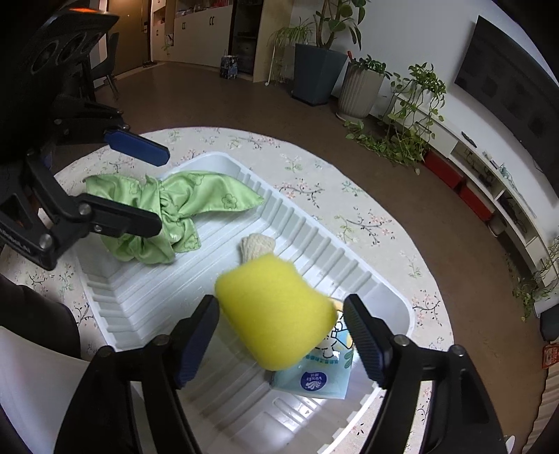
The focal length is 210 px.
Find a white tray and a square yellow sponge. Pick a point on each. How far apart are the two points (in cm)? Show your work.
White tray: pixel (233, 412), depth: about 11.8 cm
Square yellow sponge: pixel (280, 317), depth: about 11.0 cm
Gap across the image: about 9.1 cm
Depth gap = 11.8 - 11.0 = 0.8 cm
Distance = sqrt(gap across the image^2 + depth gap^2) = sqrt(9.1^2 + 0.8^2) = 9.1 cm
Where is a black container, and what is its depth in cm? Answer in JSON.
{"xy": [319, 66], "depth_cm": 119.5}
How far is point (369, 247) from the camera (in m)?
0.22
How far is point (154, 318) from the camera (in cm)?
14.6
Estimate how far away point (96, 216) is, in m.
0.08
